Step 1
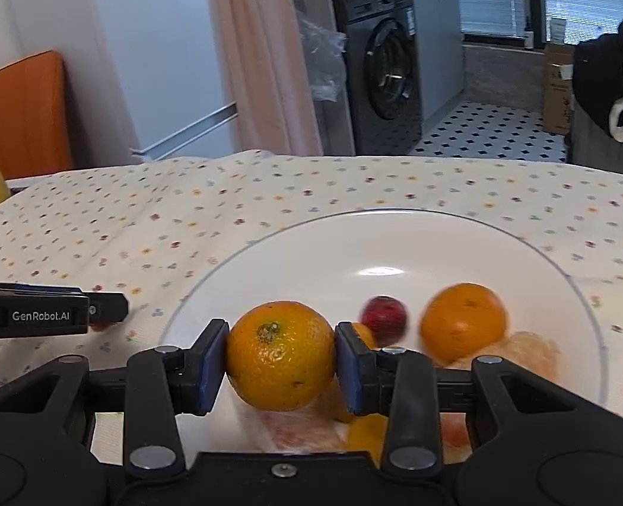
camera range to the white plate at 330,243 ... 26cm.
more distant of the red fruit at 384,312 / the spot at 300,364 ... The red fruit at 384,312.
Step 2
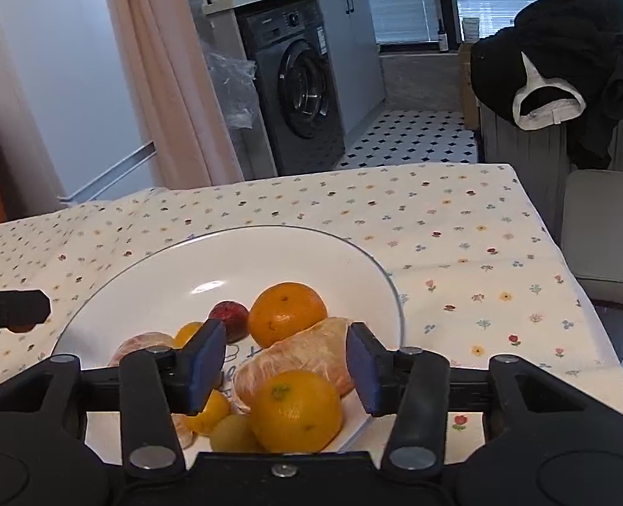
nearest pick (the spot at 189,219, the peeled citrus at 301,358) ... The peeled citrus at 301,358.
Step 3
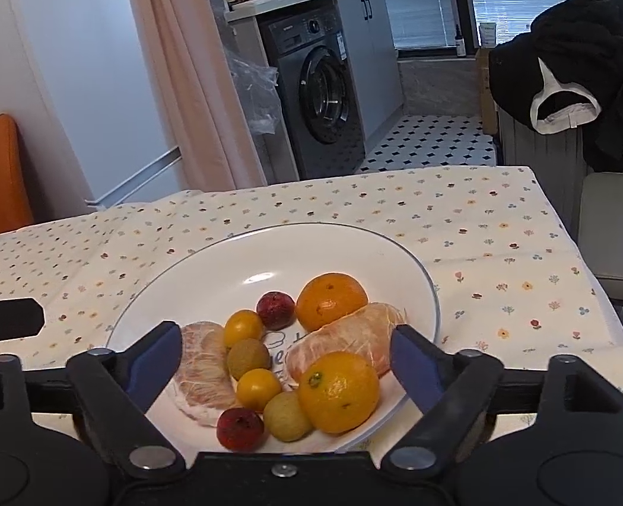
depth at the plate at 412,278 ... 26cm.
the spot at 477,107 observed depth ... 243cm.
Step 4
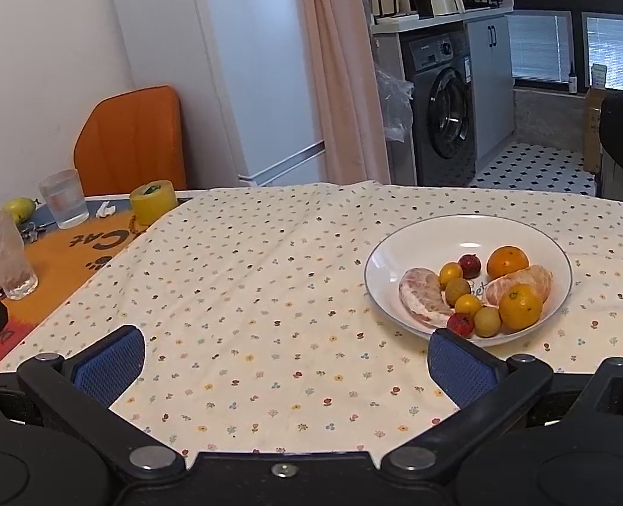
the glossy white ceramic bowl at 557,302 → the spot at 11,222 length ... 70cm.
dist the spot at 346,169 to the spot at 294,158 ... 21cm.
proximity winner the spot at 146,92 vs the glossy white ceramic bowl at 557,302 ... The glossy white ceramic bowl at 557,302.
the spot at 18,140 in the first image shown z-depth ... 100cm.
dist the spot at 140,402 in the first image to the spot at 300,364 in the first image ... 5cm.
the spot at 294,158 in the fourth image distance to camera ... 137cm.
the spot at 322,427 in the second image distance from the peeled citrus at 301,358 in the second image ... 5cm.
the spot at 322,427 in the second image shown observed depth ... 17cm.
